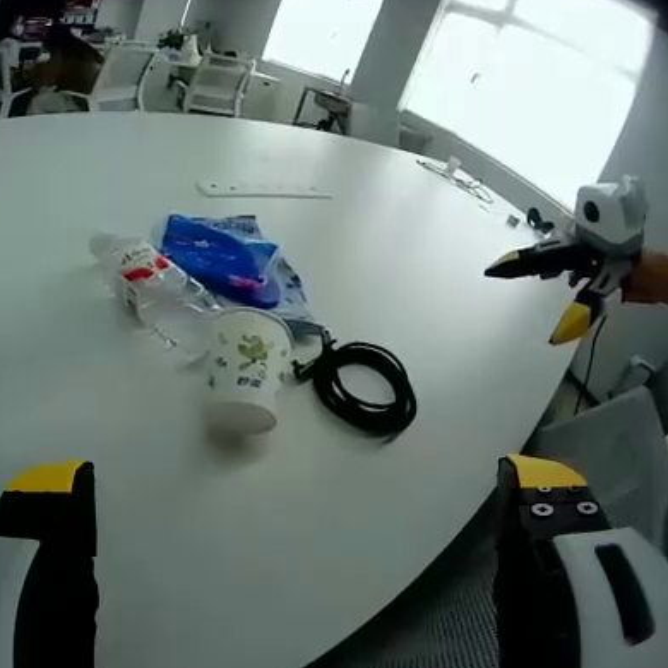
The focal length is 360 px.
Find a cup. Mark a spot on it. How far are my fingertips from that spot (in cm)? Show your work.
Where the fingertips would meet: pixel (289, 445), depth ≈ 12.4 cm
Cup: pixel (249, 339), depth ≈ 26.4 cm
Forward = object depth - fingertip depth = 26.4 - 12.4 = 14.0 cm
Right of the fingertips ≈ -3.2 cm
Down from the fingertips ≈ -2.6 cm
Straight-line distance = √(forward² + right² + down²) = √(14.0² + (-3.2)² + (-2.6)²) = 14.6 cm
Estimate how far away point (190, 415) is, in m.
0.265
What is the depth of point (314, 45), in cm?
321.2
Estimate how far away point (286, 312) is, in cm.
38.6
